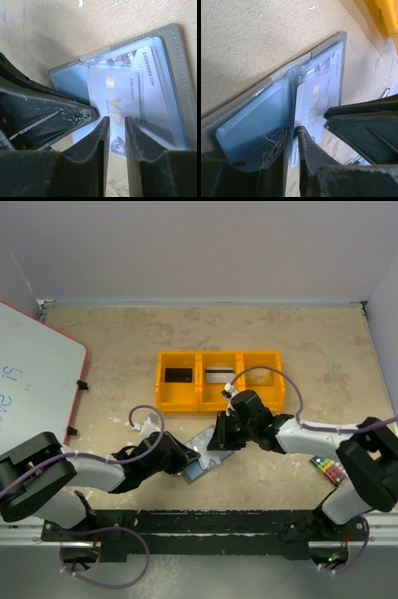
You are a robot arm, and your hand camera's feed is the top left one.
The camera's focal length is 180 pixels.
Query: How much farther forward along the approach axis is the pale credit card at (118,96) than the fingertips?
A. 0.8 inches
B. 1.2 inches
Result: A. 0.8 inches
